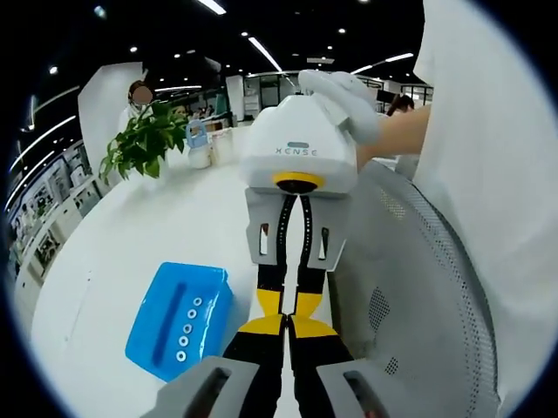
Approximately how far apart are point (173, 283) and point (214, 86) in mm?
2004

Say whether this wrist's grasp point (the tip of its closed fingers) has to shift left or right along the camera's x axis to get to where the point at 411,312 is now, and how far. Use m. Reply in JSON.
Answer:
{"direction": "right", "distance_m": 0.143}

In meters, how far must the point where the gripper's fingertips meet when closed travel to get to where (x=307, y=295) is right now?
0.031

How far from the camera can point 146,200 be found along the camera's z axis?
1.672 feet

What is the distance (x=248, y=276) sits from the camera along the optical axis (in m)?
0.282

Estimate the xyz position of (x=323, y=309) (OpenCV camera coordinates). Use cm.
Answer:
(4.7, 11.5, 23.3)

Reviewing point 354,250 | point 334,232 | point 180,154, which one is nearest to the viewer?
point 334,232

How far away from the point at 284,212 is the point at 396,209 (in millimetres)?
169

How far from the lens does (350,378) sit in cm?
4.8

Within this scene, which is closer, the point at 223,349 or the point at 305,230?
the point at 305,230

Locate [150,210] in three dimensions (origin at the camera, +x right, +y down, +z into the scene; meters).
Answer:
(-0.439, -0.052, 0.456)

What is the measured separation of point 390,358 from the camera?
16.2 cm

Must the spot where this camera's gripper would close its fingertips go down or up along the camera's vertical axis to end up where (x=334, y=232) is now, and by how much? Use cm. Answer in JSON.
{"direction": "up", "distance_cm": 5.4}

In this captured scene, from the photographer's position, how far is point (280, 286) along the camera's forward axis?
0.147m

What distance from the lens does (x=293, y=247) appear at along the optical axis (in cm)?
32.8

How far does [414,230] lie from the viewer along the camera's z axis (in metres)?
0.191

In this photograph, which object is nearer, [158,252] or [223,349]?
[223,349]

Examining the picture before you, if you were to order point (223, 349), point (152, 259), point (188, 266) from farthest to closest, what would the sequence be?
point (152, 259) → point (188, 266) → point (223, 349)

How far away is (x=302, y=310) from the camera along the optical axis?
14.4cm

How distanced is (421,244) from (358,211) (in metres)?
0.122

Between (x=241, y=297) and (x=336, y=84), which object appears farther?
(x=241, y=297)

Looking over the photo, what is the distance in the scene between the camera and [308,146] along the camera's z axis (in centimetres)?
7.6

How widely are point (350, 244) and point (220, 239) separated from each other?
24.6 centimetres

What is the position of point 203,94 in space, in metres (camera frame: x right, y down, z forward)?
(-2.333, -3.588, 3.605)

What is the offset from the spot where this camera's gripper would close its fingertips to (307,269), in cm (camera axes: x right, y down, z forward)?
(1.0, -2.5, 2.7)

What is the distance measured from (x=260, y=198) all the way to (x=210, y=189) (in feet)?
1.465

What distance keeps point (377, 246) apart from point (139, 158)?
702 mm
